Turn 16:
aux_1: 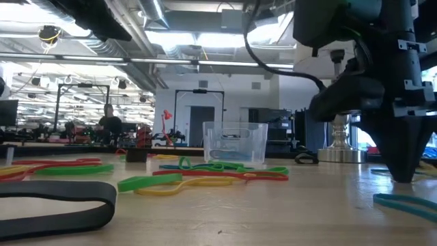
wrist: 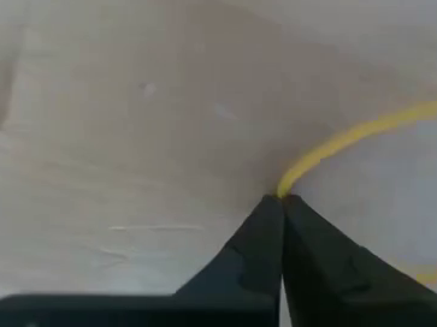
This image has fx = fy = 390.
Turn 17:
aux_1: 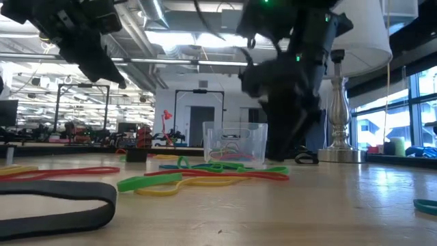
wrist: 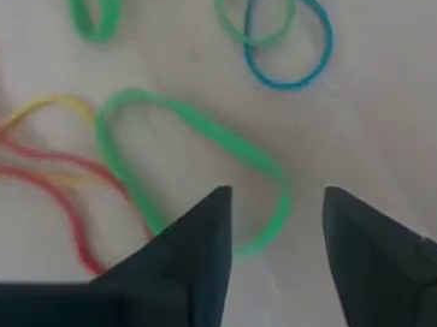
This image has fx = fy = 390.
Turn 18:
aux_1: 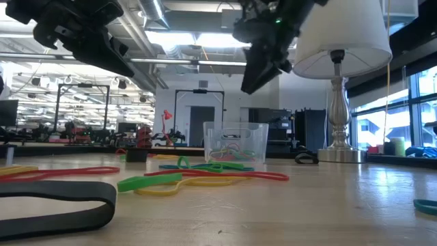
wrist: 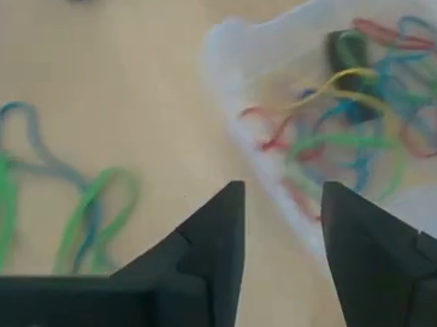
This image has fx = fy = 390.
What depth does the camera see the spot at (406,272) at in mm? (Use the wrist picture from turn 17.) 62
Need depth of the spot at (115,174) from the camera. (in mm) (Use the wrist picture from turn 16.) 98
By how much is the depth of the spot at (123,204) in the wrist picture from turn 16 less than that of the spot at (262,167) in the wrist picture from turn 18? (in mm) 149
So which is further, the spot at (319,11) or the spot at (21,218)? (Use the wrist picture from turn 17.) spot at (21,218)
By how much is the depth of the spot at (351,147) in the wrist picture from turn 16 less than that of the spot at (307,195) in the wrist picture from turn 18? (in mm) 151
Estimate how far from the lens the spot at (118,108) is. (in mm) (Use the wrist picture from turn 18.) 258
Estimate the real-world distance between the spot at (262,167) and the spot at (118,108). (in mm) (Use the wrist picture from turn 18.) 102
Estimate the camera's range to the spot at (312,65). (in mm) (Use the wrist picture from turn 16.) 88
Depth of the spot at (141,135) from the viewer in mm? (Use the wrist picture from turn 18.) 255
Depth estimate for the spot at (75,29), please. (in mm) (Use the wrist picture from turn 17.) 130
